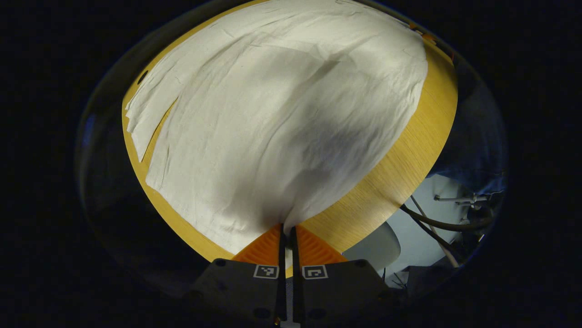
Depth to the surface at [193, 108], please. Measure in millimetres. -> 135 mm.
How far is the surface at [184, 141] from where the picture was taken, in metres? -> 0.143 m.
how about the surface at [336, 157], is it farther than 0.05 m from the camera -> Yep.
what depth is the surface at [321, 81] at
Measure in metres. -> 0.113 m.
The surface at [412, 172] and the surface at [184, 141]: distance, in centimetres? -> 26.3 cm.
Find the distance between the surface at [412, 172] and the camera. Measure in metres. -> 0.113 m.
